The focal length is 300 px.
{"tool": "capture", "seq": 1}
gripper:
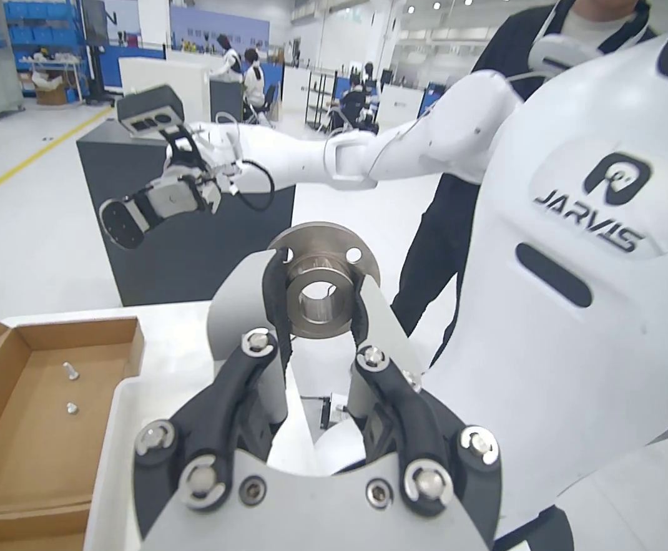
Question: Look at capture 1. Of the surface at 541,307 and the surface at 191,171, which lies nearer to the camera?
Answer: surface at 541,307

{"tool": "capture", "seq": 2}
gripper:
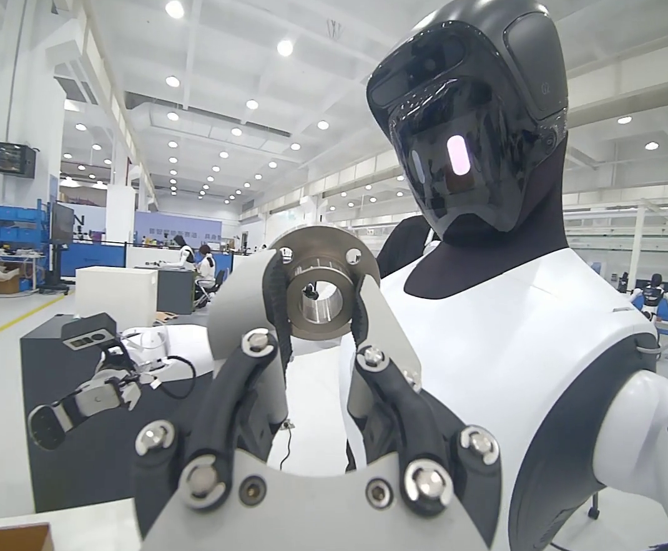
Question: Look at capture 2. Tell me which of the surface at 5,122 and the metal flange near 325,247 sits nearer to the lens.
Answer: metal flange near 325,247

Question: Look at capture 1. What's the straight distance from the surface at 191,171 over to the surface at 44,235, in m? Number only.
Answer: 2.379

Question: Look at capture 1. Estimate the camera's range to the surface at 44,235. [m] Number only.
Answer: 1.891

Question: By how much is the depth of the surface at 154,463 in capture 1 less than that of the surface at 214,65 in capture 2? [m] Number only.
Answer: 5.864

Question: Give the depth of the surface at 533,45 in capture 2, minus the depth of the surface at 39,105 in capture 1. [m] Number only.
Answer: -4.399

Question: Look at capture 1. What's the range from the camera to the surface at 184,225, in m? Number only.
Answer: 1.137

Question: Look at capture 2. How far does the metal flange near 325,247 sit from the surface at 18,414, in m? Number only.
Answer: 2.903

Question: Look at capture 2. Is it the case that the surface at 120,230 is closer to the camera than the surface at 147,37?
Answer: no

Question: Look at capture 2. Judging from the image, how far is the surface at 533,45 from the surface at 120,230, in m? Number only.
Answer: 8.134

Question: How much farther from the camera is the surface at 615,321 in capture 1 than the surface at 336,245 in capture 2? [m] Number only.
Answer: 0.061

